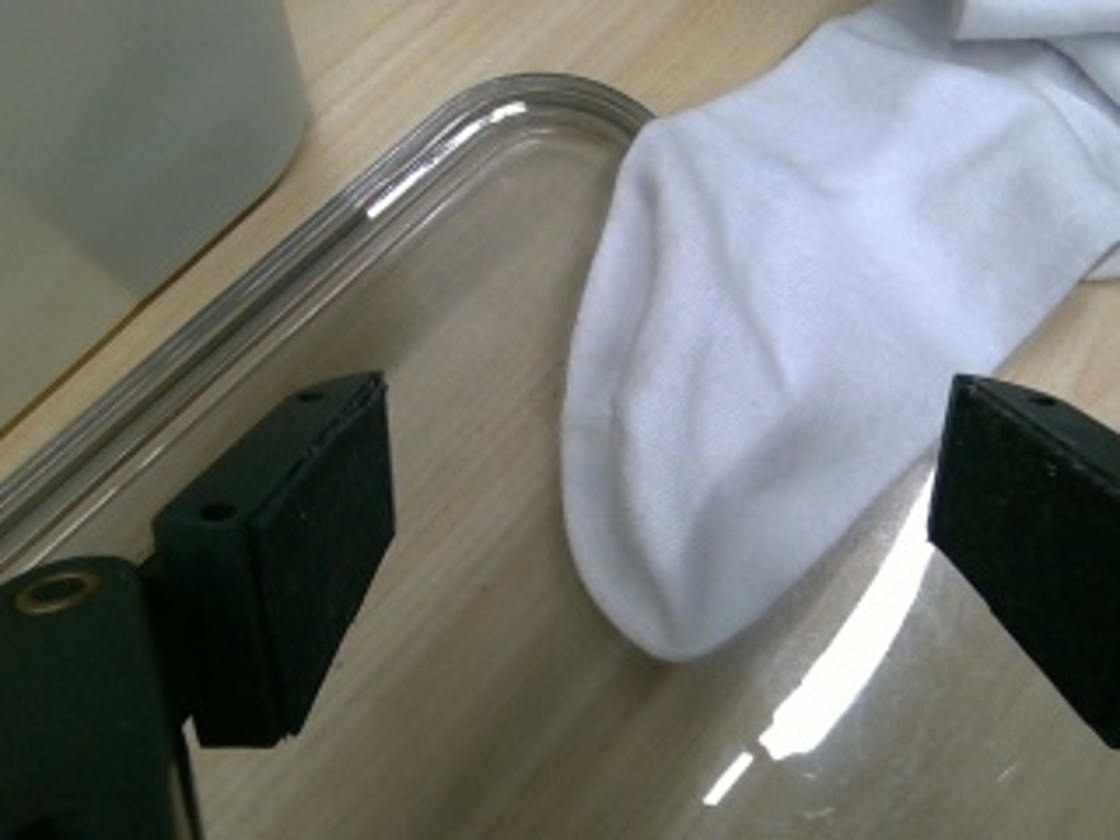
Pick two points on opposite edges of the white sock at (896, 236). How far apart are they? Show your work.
True size ~ 7.9 cm
Opposite edges: (760, 79), (1003, 359)
Apparent size = sqrt((1003 - 760)**2 + (359 - 79)**2) = 371 px
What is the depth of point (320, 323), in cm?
14.2
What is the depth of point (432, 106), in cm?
15.7
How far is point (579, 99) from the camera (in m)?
0.16
